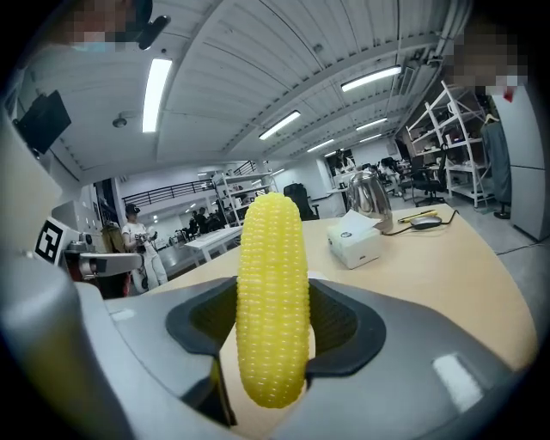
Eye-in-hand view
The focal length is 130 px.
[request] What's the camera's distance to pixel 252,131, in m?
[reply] 2.80 metres
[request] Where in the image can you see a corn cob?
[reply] 272,300
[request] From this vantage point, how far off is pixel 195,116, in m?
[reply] 1.79 metres
